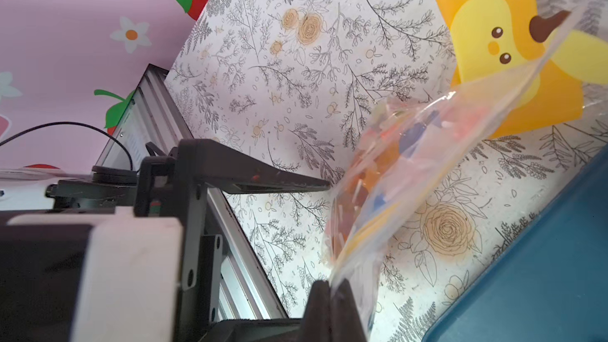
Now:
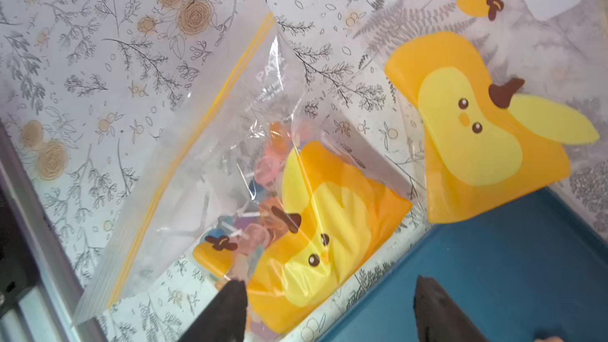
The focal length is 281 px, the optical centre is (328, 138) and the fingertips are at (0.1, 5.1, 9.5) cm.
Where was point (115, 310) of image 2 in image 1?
[281, 272]
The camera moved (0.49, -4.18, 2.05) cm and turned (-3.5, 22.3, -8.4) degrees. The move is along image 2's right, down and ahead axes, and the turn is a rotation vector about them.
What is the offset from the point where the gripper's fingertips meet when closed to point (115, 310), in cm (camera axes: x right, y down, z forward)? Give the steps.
In image 1: (281, 272)
Lens distortion: small
Without the rotation = (281, 272) rotated by (3.5, -22.3, 8.4) degrees = (135, 254)
Parallax in y = 254 - 310 = -56 px
Pixels from centre = 254 - 138 = 116 px
Depth = (focal length * move down - pixels from centre * move ahead) / parallax = (281 * (-4.18) - 116 * 2.05) / (-56) = (-1174.58 - 237.8) / (-56) = -1412.38 / (-56) = 25.2 cm
Right of the camera ~ -19.1 cm
Down from the camera ~ 14.5 cm
From the fingertips = (right, down, depth) - fingertips = (-19.1, 14.5, 25.2) - (0.1, 5.1, 9.5) = (-19.2, 9.4, 15.7) cm
Between the fingers? no
